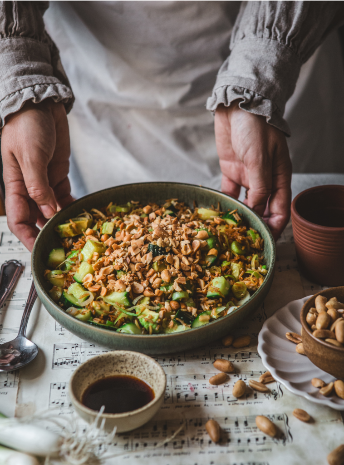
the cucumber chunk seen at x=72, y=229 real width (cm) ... 1.9
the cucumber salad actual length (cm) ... 22.3
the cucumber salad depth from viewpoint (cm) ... 59.1
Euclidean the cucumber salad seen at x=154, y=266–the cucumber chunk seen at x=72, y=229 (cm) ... 11.8
